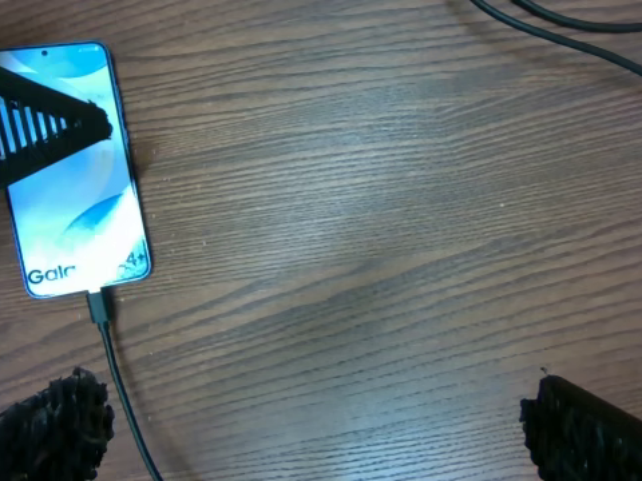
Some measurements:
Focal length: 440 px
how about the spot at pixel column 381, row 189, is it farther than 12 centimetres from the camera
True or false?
True
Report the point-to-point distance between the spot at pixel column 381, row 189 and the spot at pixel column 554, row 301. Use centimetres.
About 13.3 centimetres
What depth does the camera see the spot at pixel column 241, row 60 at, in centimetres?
About 28.5 centimetres
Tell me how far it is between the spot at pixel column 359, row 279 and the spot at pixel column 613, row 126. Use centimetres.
About 19.0 centimetres
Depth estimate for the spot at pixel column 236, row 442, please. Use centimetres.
About 29.4 centimetres
